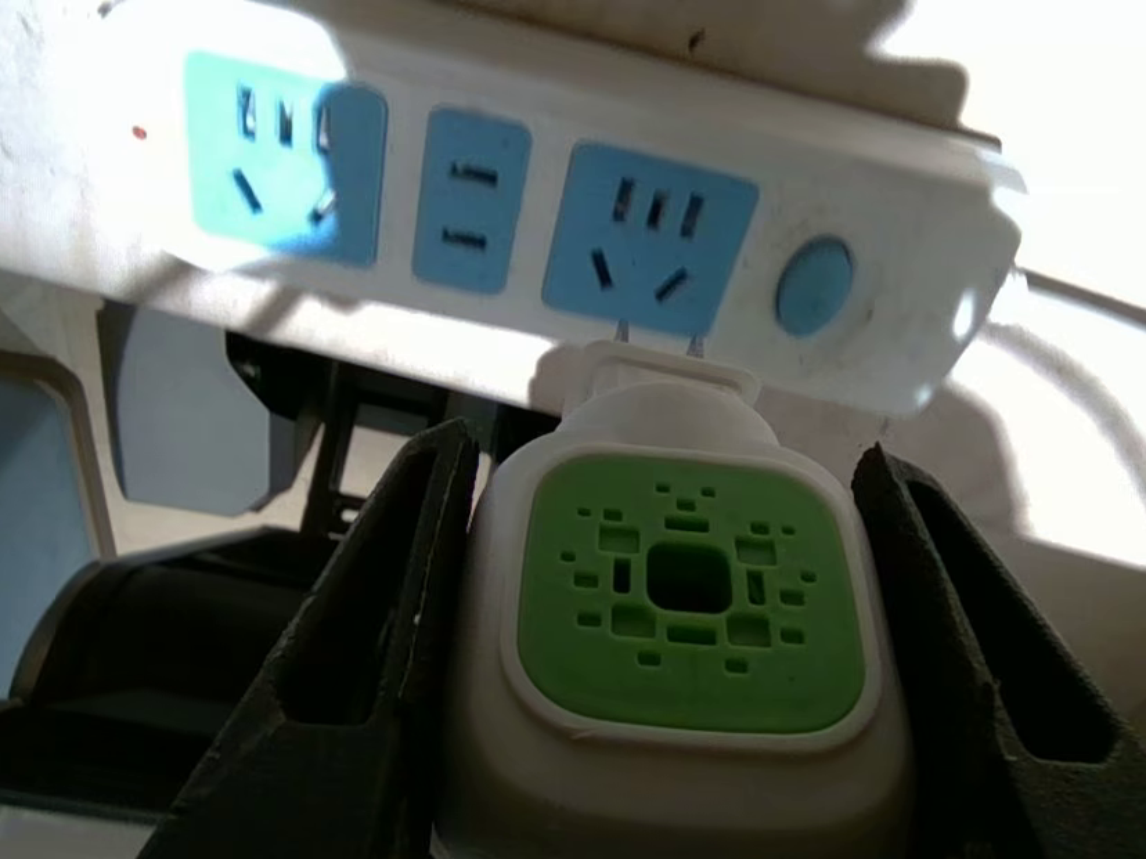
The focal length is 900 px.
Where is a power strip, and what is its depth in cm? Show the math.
Pixel: (424, 156)
Edges: (108, 91), (1003, 281)
Size in pixels = sqrt((1003 - 108)^2 + (281 - 91)^2) = 915 px
Physical size: about 16.8 cm
Distance = focal length * physical size / size in pixels = 900 * 16.8 / 915 = 16.5 cm
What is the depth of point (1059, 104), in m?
0.177
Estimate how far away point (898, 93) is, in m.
0.178
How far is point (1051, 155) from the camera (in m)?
0.184
